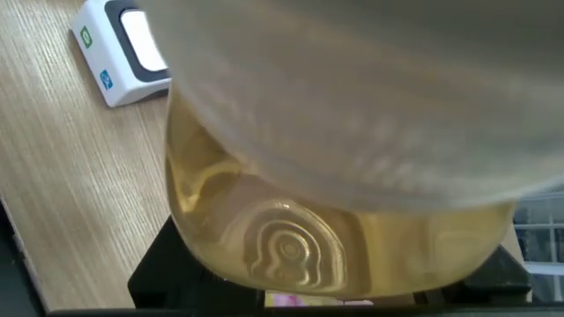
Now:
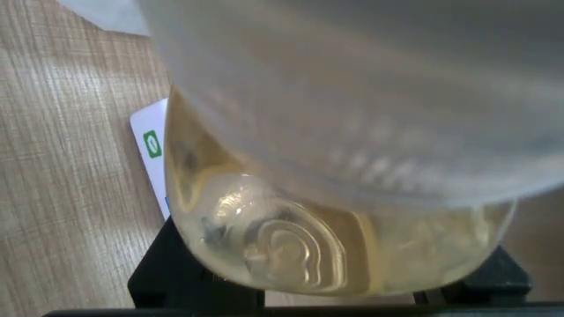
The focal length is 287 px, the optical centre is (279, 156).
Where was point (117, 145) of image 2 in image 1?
[66, 45]
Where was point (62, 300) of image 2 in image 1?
[34, 130]
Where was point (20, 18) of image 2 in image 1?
out of view
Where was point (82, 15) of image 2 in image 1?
out of view
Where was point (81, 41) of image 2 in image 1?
out of view
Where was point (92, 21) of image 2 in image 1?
out of view
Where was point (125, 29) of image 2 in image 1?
out of view
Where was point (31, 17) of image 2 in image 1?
out of view
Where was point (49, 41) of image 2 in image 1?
out of view
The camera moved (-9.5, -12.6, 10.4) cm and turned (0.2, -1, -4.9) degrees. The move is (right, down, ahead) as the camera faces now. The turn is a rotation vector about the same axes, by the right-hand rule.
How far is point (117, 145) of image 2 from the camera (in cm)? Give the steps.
Same point in image 1: (66, 45)
Lens distortion: small
Without the rotation = (66, 45) rotated by (-0.2, 1, 4.9) degrees = (84, 30)
Parallax in y = 30 - 145 = -115 px
Pixels from centre = 30 - 156 = -126 px
Depth = (focal length · move down - pixels from centre · move ahead) / parallax = (287 · (-12.6) - (-126) · 10.4) / (-115) = (-3616.2 - (-1310.4)) / (-115) = -2305.8 / (-115) = 20.1 cm
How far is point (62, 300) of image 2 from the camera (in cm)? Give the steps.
Same point in image 1: (34, 130)
Lens distortion: small
Without the rotation = (34, 130) rotated by (-0.2, 1, 4.9) degrees = (46, 111)
Parallax in y = 111 - 300 = -189 px
Pixels from centre = 111 - 156 = -45 px
Depth = (focal length · move down - pixels from centre · move ahead) / parallax = (287 · (-12.6) - (-45) · 10.4) / (-189) = (-3616.2 - (-468)) / (-189) = -3148.2 / (-189) = 16.7 cm
